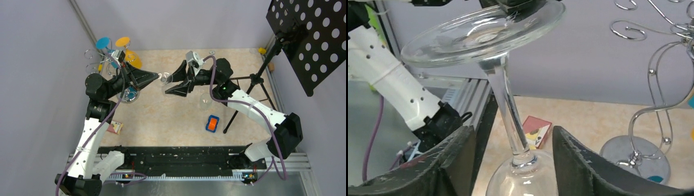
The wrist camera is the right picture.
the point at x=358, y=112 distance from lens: 28 inches
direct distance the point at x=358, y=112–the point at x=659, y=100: 34 inches
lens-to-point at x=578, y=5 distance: 25 inches
